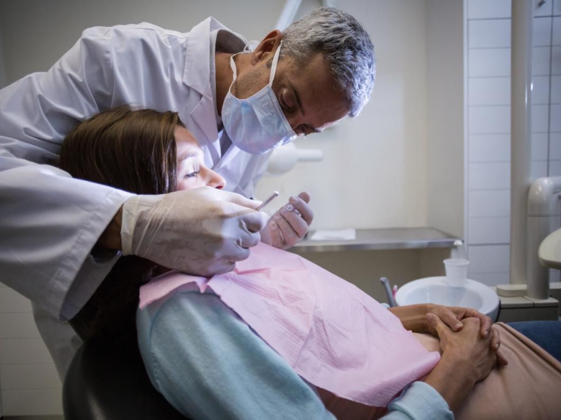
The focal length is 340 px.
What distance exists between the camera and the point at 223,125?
117 centimetres

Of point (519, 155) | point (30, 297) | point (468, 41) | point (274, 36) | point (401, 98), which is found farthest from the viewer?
point (401, 98)

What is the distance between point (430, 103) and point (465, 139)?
48cm

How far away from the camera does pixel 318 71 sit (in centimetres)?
96

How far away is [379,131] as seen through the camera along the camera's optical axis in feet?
7.74

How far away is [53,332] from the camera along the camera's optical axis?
1.02 meters

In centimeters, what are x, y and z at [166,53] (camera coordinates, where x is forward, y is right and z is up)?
(115, -38, 52)

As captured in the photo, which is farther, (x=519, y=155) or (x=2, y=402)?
(x=2, y=402)

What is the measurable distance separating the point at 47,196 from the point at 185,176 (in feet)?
0.92

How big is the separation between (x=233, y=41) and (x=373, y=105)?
4.29 ft

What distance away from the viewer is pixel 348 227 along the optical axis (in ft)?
8.03

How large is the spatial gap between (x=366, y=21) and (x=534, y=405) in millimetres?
2278

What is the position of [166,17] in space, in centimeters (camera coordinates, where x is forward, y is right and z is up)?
(224, -74, 125)

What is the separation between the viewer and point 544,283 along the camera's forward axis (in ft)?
4.45

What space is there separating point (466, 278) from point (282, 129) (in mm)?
986

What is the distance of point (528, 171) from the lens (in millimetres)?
1372

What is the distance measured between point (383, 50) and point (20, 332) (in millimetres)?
2957

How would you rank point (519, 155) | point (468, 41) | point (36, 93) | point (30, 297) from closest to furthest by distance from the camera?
point (30, 297), point (36, 93), point (519, 155), point (468, 41)

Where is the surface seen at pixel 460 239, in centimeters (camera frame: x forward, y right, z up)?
(196, 103, -17)

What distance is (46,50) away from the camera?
2226mm

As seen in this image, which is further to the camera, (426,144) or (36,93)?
(426,144)

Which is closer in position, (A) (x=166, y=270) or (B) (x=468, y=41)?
(A) (x=166, y=270)

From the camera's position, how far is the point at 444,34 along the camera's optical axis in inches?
81.9
